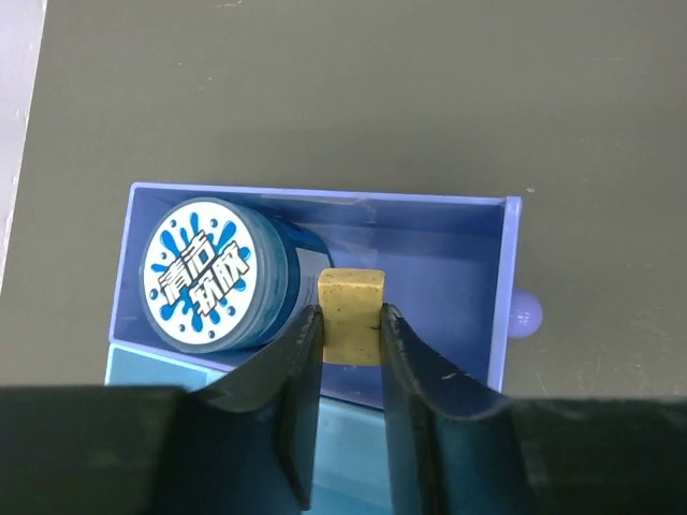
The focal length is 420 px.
Estimate the camera's range to the spot at pixel 592,334. Measure in cm. Format: JSON
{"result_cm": 18.4}
Please determine whether the spot at pixel 587,226 is closer to the camera than the spot at pixel 287,402. Format: JSON
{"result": false}
What distance separates the spot at pixel 527,186 from the camera in cm? Format: JSON
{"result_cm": 19.6}
What's the 3D distance the spot at pixel 592,334 to the spot at pixel 581,73 in cm? Format: JSON
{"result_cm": 11.8}
Can you tell me which is farther away, the spot at pixel 543,223 or the spot at pixel 16,293? Format: JSON
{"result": "spot at pixel 16,293"}
Where along the depth axis is the spot at pixel 581,73, counting from the camera in cm? Format: JSON
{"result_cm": 18.9}
Tell me how far it is between the spot at pixel 543,223 and the spot at pixel 587,226. Measure in cm. Format: JSON
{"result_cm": 1.8}
